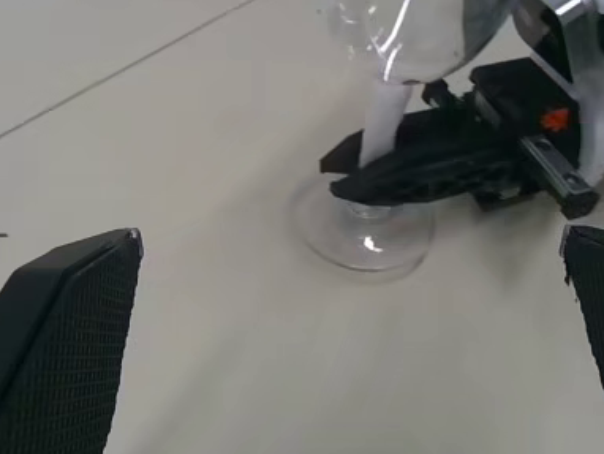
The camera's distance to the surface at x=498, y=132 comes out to 0.266 meters.
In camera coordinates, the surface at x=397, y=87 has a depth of 0.235 meters.
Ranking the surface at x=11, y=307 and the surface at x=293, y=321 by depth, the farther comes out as the surface at x=293, y=321.
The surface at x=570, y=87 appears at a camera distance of 0.242 meters.
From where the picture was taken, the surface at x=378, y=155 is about 0.263 meters away.
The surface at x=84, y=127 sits 0.337 meters from the camera.
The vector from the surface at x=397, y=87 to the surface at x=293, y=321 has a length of 0.101 meters.
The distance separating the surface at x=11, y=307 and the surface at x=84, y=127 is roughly 0.286 meters.
